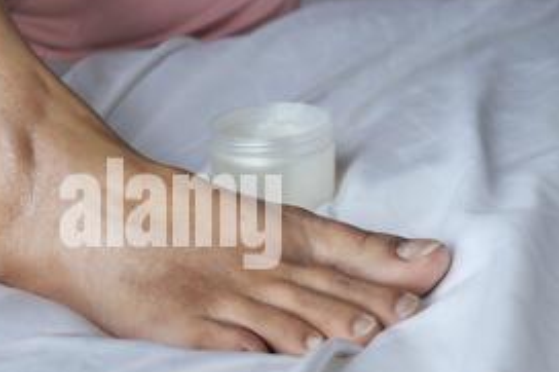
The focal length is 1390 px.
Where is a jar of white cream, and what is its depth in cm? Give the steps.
Position in the image: (278, 151)
Endpoints: (214, 128), (333, 169)
Size in pixels = sqrt((333 - 214)**2 + (169 - 128)**2) = 126 px
Physical size ~ 7.0 cm
Distance from the camera = focal length * physical size / size in pixels = 1390 * 7.0 / 126 = 77.2 cm
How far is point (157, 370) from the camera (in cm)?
60.7
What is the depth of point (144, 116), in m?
0.890
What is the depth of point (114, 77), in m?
0.940
